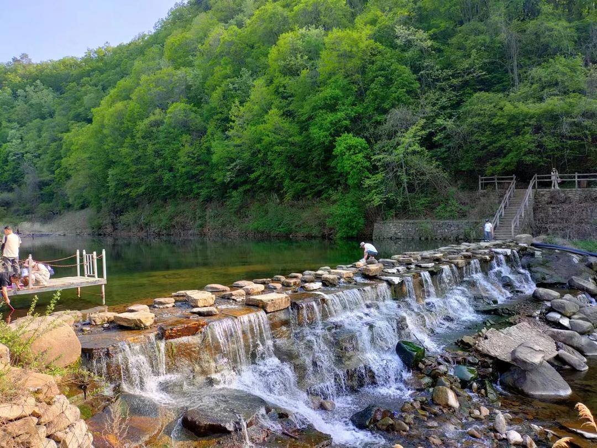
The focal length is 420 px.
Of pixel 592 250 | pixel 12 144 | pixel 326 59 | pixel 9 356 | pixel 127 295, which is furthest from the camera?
pixel 12 144

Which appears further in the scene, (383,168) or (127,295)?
(383,168)

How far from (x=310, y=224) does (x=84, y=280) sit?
21.9 meters

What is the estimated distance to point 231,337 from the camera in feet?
25.0

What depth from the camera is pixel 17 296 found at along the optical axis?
1334 centimetres

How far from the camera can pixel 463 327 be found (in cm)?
1079

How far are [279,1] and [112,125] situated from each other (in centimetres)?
2601

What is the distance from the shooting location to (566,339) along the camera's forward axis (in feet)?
30.2

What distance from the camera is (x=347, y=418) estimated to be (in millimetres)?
6570

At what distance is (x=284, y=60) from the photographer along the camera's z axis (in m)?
37.7

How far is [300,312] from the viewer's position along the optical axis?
354 inches

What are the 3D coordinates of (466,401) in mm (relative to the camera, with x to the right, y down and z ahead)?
(2758, 2912, 6895)

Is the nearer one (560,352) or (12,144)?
(560,352)

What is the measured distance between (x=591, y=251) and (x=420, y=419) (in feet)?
48.9

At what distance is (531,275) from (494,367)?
882 centimetres

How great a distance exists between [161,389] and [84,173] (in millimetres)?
54275

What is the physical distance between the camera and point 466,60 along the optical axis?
29.0 m

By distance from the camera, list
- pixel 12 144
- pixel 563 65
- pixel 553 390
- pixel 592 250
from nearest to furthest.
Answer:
pixel 553 390 < pixel 592 250 < pixel 563 65 < pixel 12 144

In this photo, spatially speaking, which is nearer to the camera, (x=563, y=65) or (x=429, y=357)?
(x=429, y=357)

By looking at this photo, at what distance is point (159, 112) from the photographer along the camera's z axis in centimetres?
4791

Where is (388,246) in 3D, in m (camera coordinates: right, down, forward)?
(5.07, 1.26, 23.77)

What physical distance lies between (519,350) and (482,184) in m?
22.4

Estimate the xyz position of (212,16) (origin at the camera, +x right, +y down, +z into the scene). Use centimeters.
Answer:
(-1300, -3131, 6362)
